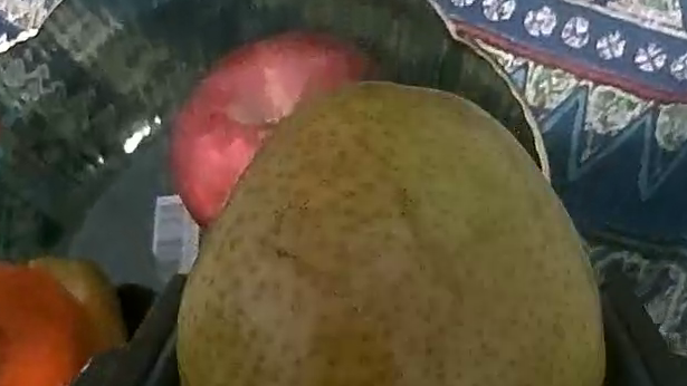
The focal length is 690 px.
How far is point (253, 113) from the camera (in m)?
0.189
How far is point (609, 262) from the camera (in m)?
0.195
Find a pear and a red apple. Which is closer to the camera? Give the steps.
Pear: at (387, 339), depth ≈ 8.0 cm
Red apple: at (269, 77), depth ≈ 19.1 cm
Depths: 8.0 < 19.1
Closer to the camera: pear
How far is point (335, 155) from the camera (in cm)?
9.3
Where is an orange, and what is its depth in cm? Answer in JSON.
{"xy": [2, 339], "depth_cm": 12.4}
